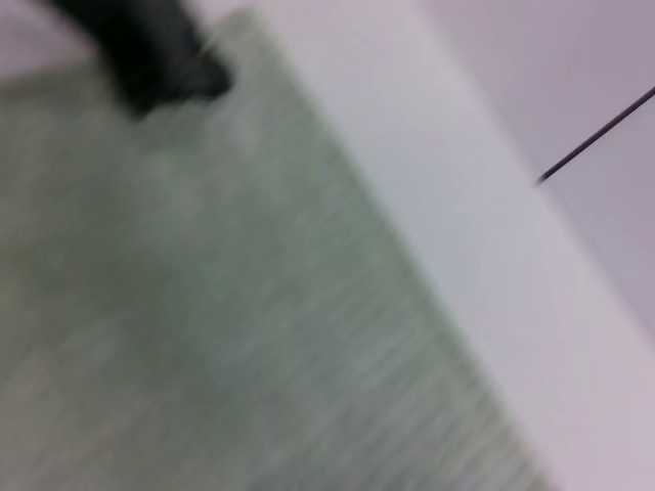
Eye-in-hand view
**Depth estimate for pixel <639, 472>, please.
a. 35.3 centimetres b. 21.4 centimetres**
a

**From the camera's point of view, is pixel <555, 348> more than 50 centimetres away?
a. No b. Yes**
a

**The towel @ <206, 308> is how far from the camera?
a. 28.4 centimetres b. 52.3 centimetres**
a

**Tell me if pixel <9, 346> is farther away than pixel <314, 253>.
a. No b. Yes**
a

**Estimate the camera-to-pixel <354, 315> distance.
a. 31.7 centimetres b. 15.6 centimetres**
a

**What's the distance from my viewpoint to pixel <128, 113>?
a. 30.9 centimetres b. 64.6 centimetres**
a

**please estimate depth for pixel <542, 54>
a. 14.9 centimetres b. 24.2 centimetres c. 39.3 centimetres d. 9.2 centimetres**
c

